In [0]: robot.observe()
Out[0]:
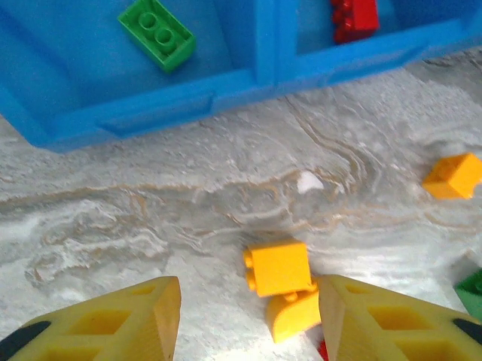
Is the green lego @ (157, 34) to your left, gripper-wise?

Yes

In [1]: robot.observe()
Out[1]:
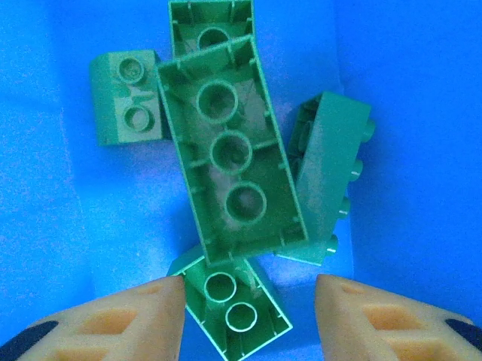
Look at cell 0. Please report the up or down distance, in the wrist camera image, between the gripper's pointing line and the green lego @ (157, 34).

The green lego @ (157, 34) is 3.0 in up.

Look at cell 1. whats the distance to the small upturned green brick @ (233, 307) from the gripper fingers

About 1.7 in straight-line.

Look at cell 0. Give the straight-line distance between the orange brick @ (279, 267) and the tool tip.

My estimate: 4.5 in.

